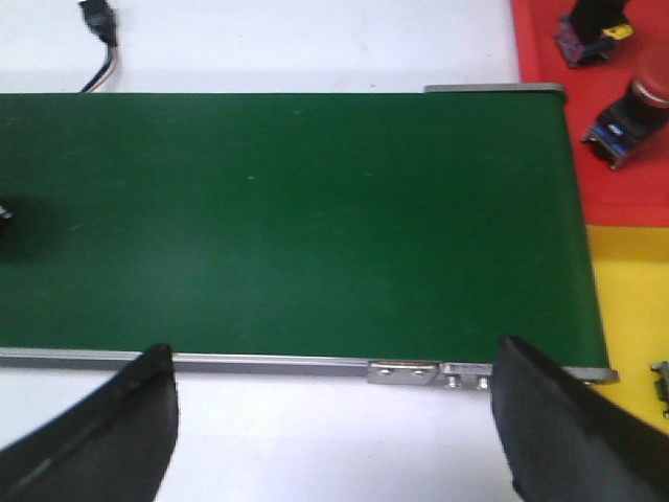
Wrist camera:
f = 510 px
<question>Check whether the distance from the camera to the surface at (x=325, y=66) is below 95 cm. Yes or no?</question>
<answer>Yes</answer>
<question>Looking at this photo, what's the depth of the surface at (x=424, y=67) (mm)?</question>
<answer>385 mm</answer>
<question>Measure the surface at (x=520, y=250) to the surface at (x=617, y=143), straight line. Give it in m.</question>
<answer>0.129 m</answer>
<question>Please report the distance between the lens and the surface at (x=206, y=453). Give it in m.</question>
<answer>0.295 m</answer>
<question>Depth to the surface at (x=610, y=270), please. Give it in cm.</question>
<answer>32.2 cm</answer>
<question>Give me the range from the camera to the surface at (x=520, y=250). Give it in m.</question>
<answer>0.258 m</answer>
